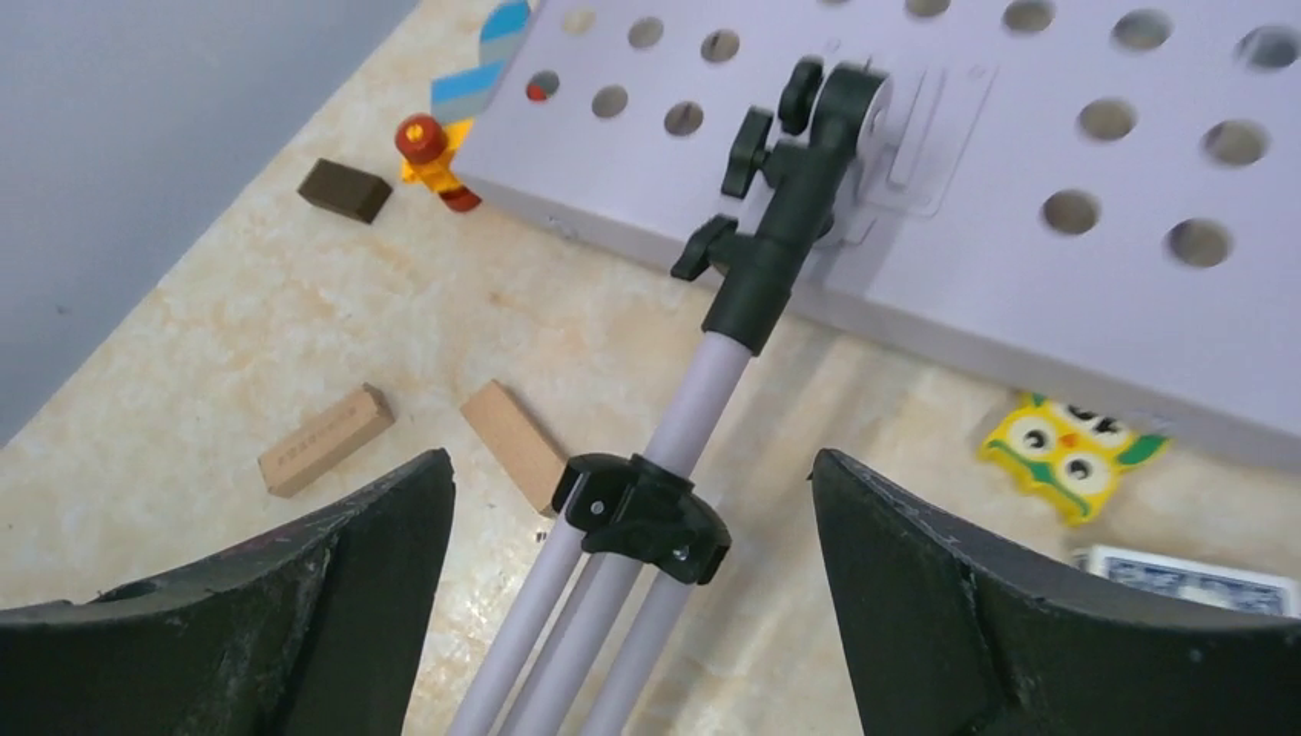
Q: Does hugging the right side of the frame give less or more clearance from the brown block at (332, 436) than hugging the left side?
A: More.
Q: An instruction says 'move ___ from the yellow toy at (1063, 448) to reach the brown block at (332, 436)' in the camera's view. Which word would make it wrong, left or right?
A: Right.
